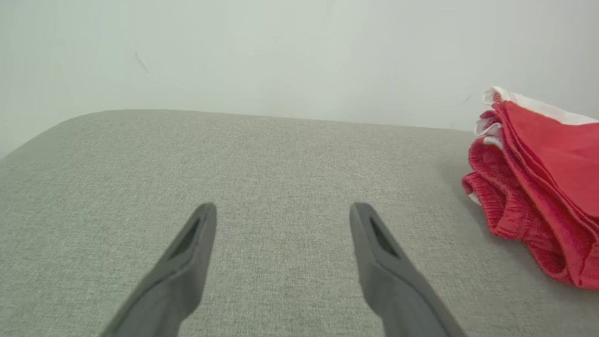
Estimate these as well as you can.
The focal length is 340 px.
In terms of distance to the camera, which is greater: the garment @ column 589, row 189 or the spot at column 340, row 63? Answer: spot at column 340, row 63
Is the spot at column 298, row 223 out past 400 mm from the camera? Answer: No
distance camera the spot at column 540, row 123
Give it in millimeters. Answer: 251
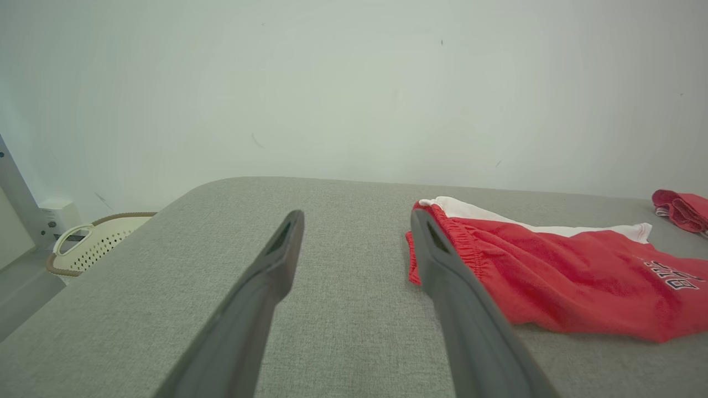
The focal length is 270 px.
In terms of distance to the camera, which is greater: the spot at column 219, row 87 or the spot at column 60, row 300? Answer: spot at column 219, row 87
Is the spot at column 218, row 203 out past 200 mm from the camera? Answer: Yes
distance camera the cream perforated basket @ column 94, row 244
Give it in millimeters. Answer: 645
